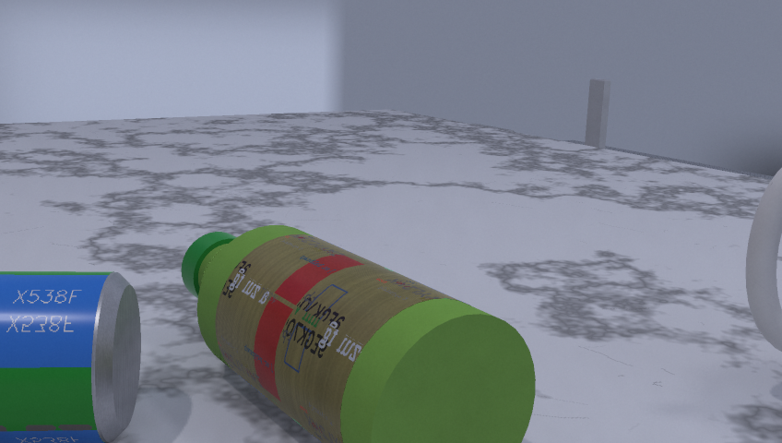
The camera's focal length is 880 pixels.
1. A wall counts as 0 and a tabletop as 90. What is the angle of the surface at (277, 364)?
about 5 degrees
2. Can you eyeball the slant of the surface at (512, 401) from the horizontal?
about 90 degrees
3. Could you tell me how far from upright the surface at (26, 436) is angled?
about 40 degrees
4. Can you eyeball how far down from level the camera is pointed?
about 13 degrees
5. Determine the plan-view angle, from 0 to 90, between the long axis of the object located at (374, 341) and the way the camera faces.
about 35 degrees
